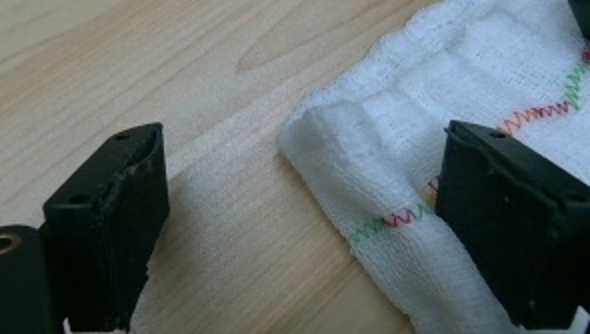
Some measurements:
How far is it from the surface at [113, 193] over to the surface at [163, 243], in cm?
3.7 cm.
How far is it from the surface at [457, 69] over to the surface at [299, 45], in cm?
4.3 cm.
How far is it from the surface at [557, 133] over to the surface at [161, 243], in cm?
9.8 cm.
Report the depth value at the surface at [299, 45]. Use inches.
4.9 in.
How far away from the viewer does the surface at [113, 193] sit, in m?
0.067 m.
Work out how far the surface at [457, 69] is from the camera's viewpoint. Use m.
0.111 m.
